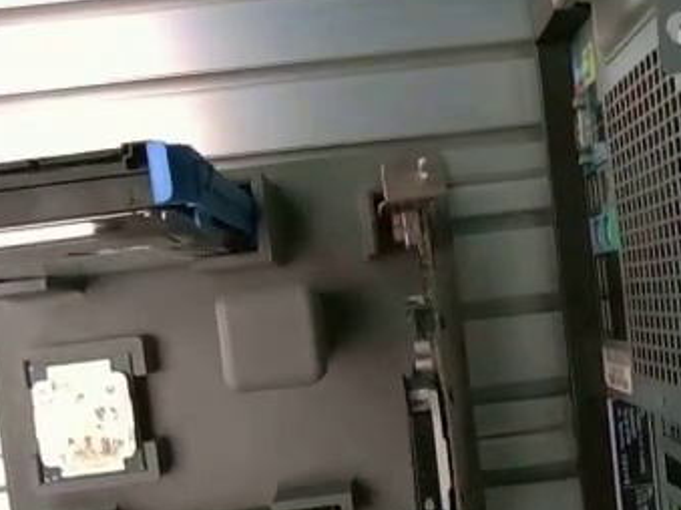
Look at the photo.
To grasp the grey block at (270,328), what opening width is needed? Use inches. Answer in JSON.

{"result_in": 1.1}

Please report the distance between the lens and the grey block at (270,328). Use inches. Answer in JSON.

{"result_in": 8.8}

